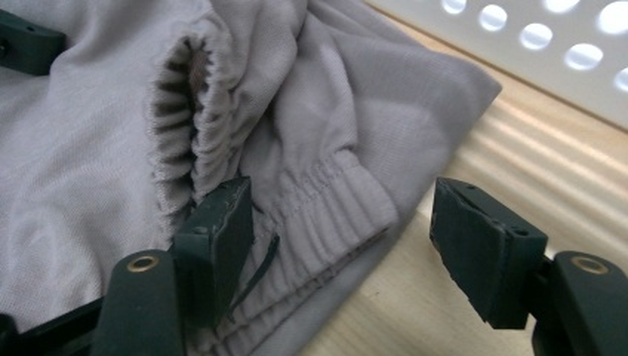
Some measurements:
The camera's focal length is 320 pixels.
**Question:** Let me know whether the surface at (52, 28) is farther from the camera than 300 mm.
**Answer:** Nope

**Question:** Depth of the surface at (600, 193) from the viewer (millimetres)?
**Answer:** 107 mm

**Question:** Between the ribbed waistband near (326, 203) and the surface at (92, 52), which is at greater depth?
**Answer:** The surface at (92, 52)

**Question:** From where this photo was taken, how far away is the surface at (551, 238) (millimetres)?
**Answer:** 104 mm

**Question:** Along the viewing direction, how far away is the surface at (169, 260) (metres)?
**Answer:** 0.064 m

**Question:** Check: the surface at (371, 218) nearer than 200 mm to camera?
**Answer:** Yep

